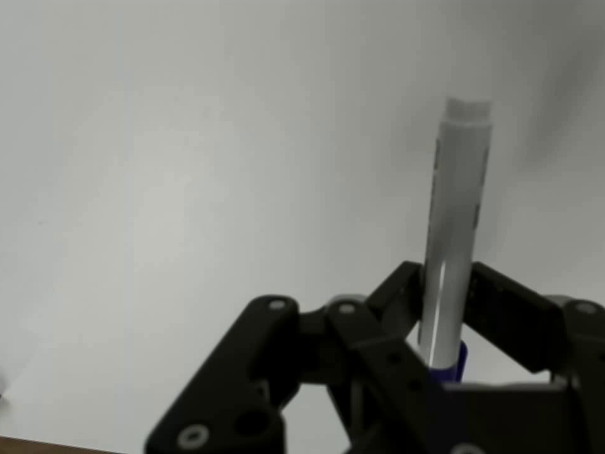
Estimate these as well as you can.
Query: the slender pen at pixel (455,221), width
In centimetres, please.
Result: 1.5 cm
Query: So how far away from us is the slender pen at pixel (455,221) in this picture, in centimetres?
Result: 14.4 cm
